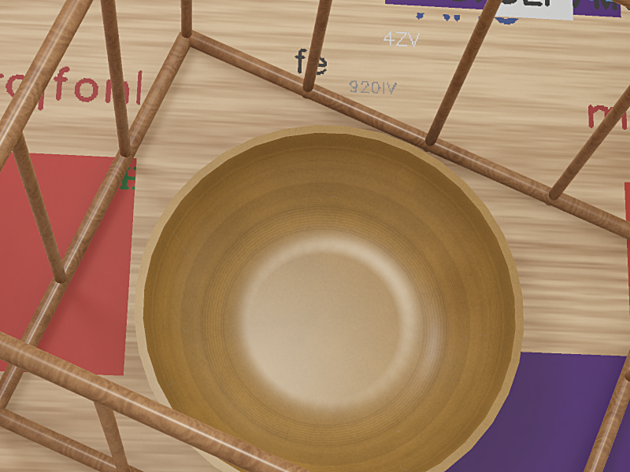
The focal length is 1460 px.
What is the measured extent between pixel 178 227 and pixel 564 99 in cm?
16.3

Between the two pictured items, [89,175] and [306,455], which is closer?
[306,455]

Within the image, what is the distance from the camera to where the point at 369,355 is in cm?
53.1

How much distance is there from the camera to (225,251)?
21.03 inches

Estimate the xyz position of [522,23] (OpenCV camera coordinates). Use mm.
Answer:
(82, -84, 579)

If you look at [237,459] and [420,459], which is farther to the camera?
[420,459]

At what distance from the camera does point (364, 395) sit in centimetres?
52.7

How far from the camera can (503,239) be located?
0.520m

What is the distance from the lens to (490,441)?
0.530 m

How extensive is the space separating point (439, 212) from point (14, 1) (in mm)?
183

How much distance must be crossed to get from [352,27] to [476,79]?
5.3 cm

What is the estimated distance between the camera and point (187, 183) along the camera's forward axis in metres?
0.516

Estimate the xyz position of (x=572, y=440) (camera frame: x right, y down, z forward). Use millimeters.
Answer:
(94, 75, 533)

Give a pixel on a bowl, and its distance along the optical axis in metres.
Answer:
(331, 304), 0.536 metres

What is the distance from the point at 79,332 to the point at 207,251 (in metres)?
0.055

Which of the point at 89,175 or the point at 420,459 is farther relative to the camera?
the point at 89,175

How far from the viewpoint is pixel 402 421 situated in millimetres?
522

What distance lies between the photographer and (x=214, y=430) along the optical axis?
359 mm
